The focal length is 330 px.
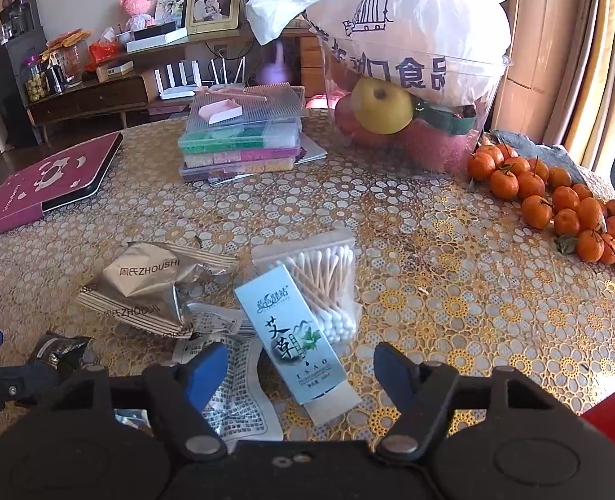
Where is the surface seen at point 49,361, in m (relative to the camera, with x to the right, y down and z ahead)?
(-0.172, 0.072, 0.164)

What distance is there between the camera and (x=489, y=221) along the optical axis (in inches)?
11.87

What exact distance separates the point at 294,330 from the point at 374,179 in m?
0.231

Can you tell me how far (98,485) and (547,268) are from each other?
33.9cm

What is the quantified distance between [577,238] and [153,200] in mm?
455

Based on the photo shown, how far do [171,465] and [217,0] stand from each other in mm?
1995

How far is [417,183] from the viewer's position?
346mm

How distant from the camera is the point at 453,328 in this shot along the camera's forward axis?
0.713 feet

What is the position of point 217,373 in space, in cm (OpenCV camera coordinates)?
(-3.3, 4.5, 11.2)

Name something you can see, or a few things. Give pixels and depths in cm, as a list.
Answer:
- crumpled silver packet [153,291]: 19.8 cm
- printed foil sachet [234,395]: 17.3 cm
- pale blue box [296,336]: 16.5 cm
- maroon tablet case [50,183]: 35.6 cm
- fruit bag [413,53]: 24.8 cm

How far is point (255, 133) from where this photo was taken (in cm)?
33.7

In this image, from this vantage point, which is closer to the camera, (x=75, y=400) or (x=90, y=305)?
(x=75, y=400)

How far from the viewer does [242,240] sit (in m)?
0.287

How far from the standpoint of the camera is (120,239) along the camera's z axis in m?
0.294

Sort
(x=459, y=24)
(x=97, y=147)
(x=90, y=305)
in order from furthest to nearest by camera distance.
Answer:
1. (x=97, y=147)
2. (x=459, y=24)
3. (x=90, y=305)

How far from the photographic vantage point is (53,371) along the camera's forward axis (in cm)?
16.0

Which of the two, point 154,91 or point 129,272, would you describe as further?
point 154,91

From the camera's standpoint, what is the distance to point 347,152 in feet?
1.288
